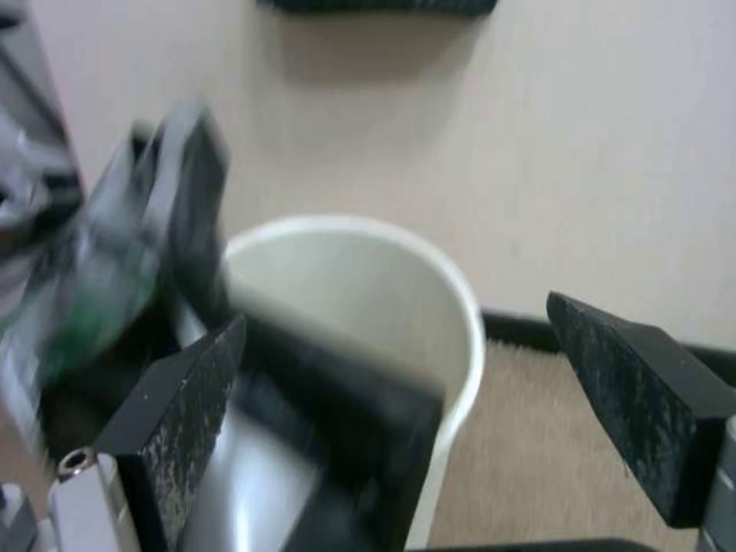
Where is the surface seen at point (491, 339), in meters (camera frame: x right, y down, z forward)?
(0.229, 0.084, 0.691)

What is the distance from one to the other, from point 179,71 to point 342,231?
410 mm

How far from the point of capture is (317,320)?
16.45 inches

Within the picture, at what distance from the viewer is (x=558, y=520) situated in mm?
474

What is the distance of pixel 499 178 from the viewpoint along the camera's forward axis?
0.58 meters

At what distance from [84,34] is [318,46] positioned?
1.287ft

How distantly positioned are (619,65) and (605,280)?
0.26m

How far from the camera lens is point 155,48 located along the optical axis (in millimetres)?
588

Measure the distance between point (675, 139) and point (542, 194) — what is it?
17.3cm

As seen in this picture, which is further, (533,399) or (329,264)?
(533,399)

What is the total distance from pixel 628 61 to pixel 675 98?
0.07 m

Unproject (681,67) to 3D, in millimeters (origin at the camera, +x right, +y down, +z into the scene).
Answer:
(401, -204, 473)

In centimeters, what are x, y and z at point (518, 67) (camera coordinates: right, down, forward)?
(20.7, -21.9, 51.1)

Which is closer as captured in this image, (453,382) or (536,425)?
(453,382)

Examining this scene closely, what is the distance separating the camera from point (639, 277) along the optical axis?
59.7 cm

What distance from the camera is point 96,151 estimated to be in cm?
68.6

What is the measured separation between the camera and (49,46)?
61.9 centimetres

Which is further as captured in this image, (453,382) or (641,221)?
(641,221)

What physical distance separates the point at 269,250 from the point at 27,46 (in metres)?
0.92

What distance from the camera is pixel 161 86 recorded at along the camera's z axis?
2.007 ft

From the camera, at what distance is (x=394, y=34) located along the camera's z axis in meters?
0.53
